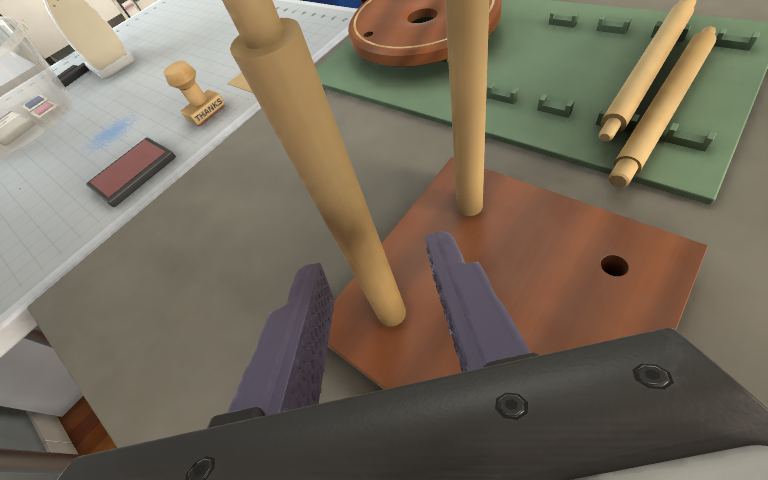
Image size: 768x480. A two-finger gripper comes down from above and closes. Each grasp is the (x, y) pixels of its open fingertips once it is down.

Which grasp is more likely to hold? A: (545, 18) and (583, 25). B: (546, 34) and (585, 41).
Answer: A

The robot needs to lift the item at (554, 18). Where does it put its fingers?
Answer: [[555, 33], [572, 11]]

